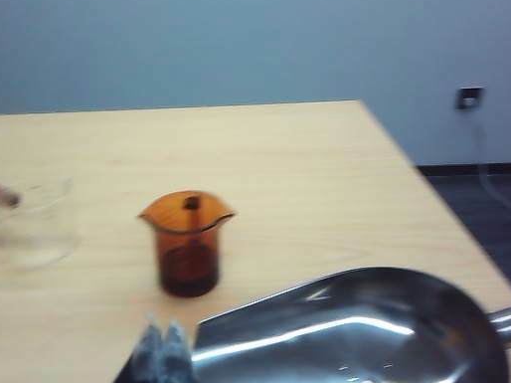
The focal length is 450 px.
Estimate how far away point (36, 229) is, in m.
0.39
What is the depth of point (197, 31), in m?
1.76
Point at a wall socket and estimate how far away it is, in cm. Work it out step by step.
Position in the image: (469, 95)
Edges: (455, 98), (481, 98)
Apparent size = 481 - 455 = 26 px
Real size ≈ 11.2 cm
Distance = focal length · real size / apparent size = 450 · 11.2 / 26 = 193.8 cm
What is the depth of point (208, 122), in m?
0.67
